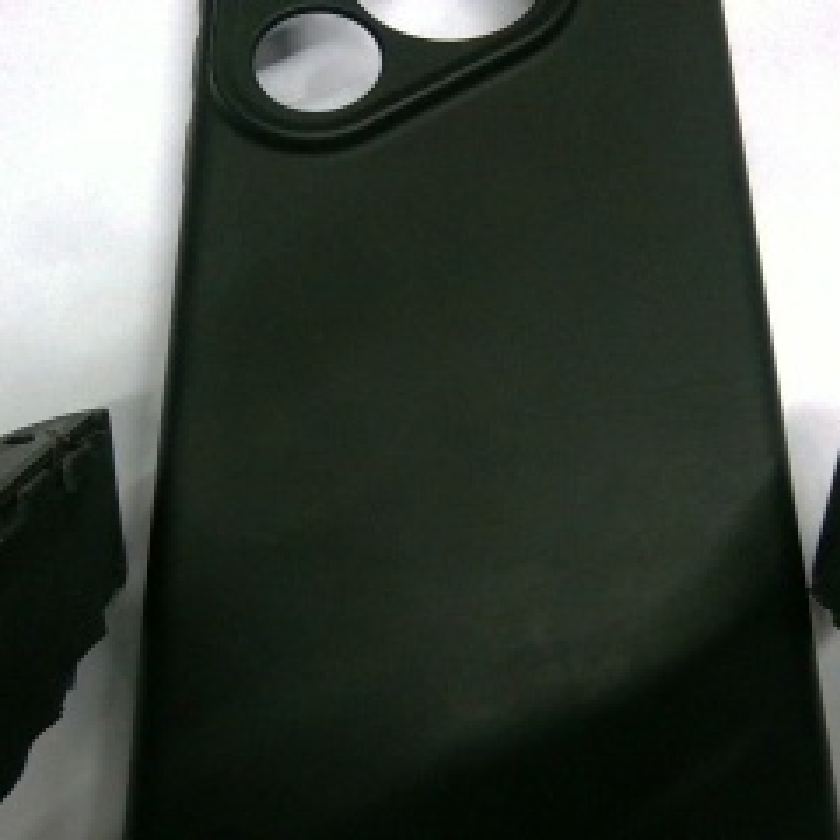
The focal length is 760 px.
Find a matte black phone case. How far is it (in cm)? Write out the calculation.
Pixel: (477, 649)
Edge pixels: (166, 420), (778, 420)
Size in the image = 778 − 166 = 612 px
Physical size ≈ 7.5 cm
Distance from the camera = focal length × physical size ÷ size in the image = 760 × 7.5 ÷ 612 = 9.3 cm
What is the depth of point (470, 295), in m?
0.097
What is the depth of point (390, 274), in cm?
9.8
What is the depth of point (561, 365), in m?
0.094
